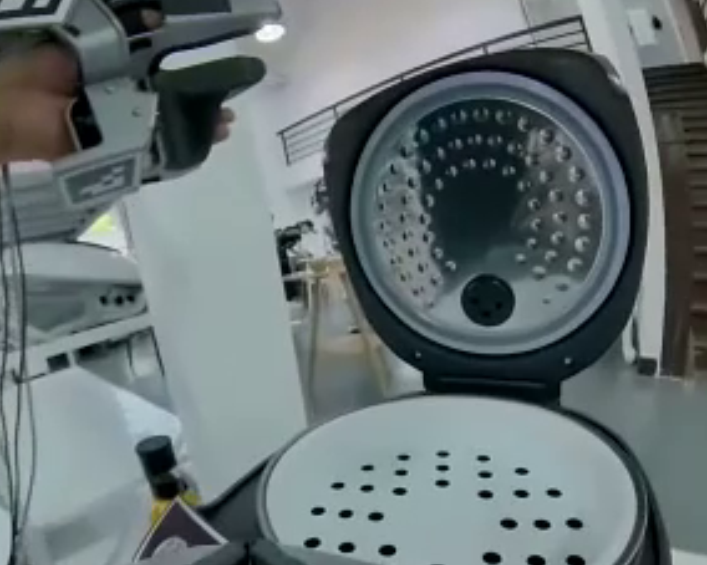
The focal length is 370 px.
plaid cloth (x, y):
not visible
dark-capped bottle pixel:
(158, 471)
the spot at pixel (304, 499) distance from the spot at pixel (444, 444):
0.137 m
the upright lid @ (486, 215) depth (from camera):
0.330 m
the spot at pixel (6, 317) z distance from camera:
0.582 m
